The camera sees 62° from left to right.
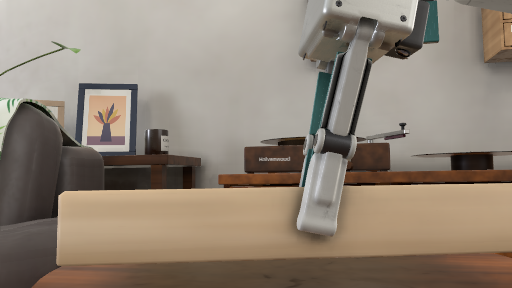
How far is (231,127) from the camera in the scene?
1499mm

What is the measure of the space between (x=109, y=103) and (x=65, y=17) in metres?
0.468

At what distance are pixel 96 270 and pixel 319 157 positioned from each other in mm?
292

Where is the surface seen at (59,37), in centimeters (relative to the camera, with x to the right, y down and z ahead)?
(-77.4, -41.9, 166.4)

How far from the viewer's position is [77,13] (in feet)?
5.429

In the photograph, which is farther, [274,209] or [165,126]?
[165,126]

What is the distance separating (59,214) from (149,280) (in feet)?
0.471

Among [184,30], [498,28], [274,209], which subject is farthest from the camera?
[184,30]

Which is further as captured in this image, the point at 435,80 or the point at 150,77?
the point at 150,77

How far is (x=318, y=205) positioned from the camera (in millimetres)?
284

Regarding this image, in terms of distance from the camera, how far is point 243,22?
151.6 cm

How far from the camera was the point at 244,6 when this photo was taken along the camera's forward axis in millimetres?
1519

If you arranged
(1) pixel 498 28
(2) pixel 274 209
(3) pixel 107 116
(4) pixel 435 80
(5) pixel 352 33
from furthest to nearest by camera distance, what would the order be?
(3) pixel 107 116
(4) pixel 435 80
(1) pixel 498 28
(2) pixel 274 209
(5) pixel 352 33

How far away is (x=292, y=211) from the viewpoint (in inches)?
11.65

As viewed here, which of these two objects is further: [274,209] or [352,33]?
[274,209]

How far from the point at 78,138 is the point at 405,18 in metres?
1.355

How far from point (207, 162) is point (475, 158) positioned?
33.52 inches

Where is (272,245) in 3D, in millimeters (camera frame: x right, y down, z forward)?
(11, 70, 292)

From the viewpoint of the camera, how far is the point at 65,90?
1642 mm

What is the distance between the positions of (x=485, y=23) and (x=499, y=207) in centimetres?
122.7

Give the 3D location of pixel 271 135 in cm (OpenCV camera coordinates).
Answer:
(5.4, -3.0, 146.8)

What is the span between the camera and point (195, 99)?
153.3 cm

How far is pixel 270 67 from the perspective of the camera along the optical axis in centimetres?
148.5
